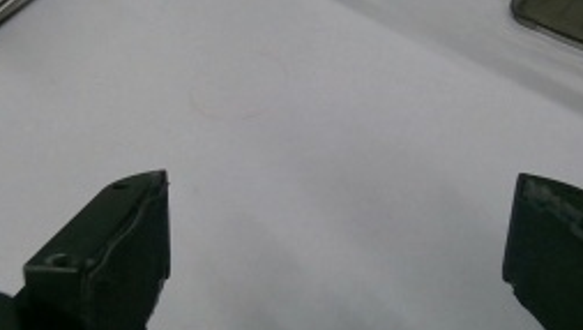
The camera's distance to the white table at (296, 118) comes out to 0.183 m.
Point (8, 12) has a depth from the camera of 0.252 m.
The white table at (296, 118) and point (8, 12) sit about 0.172 m from each other.
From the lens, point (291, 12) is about 0.223 m away.
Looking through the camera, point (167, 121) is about 0.191 m away.
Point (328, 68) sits 0.198 m from the camera.
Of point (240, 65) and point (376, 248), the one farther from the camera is point (240, 65).
